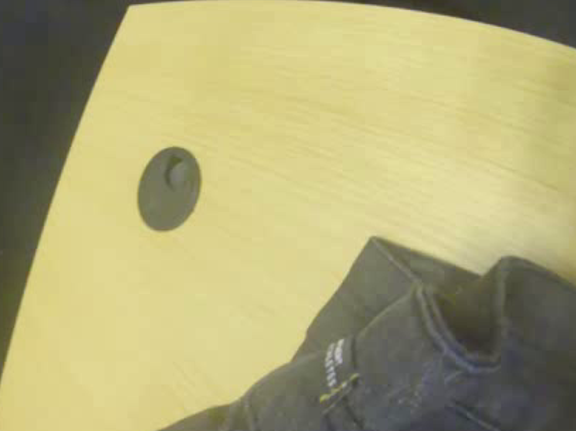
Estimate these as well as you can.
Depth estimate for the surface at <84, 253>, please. 36.6 cm
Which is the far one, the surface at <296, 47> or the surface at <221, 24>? The surface at <221, 24>
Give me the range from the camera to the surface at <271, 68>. 27.9 cm
